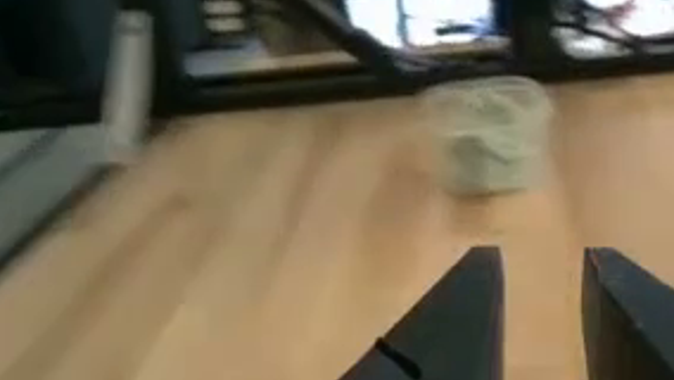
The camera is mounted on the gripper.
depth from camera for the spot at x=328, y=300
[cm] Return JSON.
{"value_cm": 44.3}

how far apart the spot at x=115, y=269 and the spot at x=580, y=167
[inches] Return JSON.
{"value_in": 12.5}

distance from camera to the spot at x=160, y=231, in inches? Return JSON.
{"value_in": 22.3}

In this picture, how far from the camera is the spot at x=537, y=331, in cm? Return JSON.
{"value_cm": 37.7}

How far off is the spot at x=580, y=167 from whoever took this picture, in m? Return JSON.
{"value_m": 0.534}

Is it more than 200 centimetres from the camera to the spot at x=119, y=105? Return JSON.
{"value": false}

